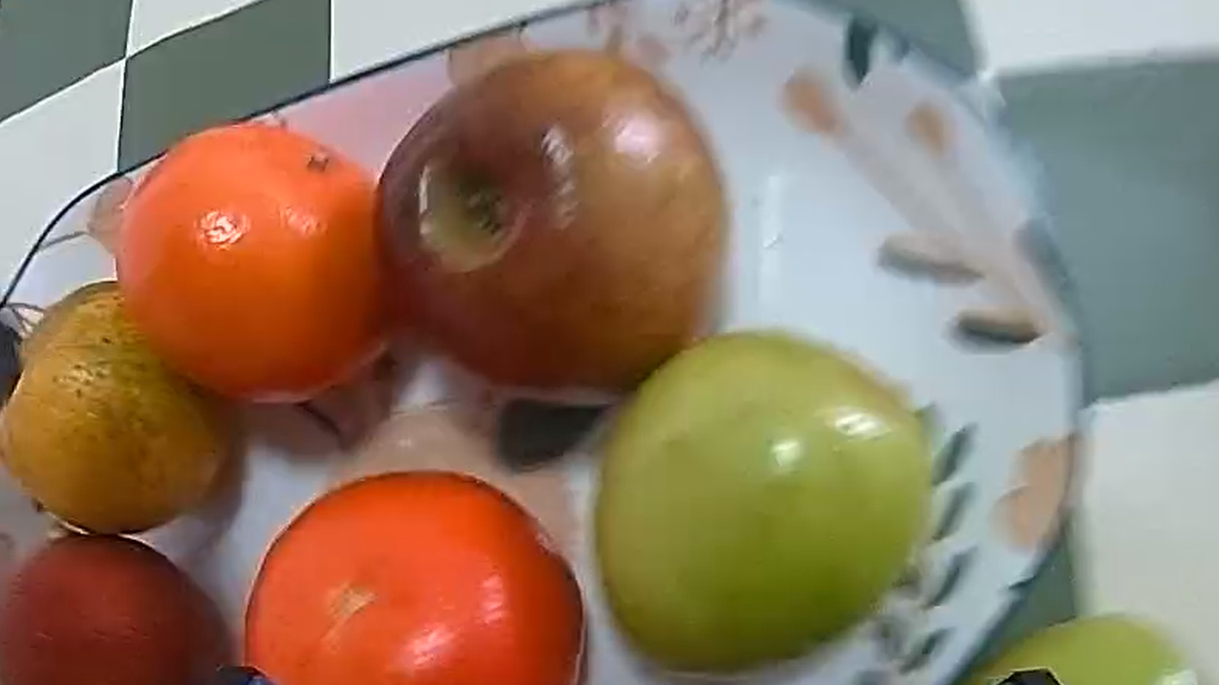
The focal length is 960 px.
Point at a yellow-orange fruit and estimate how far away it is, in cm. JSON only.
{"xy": [105, 421], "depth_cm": 17.5}
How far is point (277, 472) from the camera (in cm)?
21.7
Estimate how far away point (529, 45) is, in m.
0.190
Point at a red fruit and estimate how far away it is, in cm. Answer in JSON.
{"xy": [105, 645], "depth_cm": 17.0}
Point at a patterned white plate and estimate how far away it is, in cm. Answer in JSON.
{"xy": [964, 235], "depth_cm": 16.9}
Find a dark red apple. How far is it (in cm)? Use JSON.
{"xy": [562, 220], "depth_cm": 14.4}
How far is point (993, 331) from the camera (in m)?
0.167
